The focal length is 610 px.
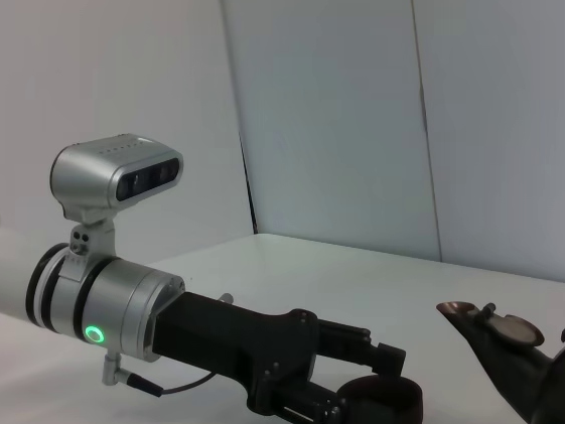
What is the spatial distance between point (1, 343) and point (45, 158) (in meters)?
0.260

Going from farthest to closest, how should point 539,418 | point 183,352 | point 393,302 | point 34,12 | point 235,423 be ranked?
point 34,12
point 393,302
point 235,423
point 183,352
point 539,418

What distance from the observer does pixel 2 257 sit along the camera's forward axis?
0.378 meters

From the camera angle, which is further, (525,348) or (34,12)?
(34,12)

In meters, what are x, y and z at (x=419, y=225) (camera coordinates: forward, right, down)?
(0.734, 0.165, 0.016)

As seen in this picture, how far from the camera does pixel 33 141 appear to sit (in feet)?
2.581

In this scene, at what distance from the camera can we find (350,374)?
46.2 cm

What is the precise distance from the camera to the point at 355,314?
1.927 ft

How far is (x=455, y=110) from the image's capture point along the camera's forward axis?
0.650 metres

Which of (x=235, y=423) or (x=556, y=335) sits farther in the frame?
(x=556, y=335)

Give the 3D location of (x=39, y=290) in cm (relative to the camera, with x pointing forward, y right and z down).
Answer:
(36.4, -14.4, 4.7)

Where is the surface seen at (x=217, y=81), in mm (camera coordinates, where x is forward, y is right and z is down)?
(945, -101, -203)

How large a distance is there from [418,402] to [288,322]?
0.290ft

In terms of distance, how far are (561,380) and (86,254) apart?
25.9 centimetres

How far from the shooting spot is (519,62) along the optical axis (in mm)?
579

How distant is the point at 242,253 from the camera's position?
0.906 metres

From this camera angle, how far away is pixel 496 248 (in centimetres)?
65.6

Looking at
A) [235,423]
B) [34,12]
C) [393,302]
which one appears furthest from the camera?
[34,12]

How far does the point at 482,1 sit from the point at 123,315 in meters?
0.455

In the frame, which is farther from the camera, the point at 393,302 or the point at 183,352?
the point at 393,302

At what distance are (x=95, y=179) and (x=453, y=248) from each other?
0.481m

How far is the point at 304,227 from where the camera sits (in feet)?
3.013

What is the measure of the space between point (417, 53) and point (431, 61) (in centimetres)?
2.1
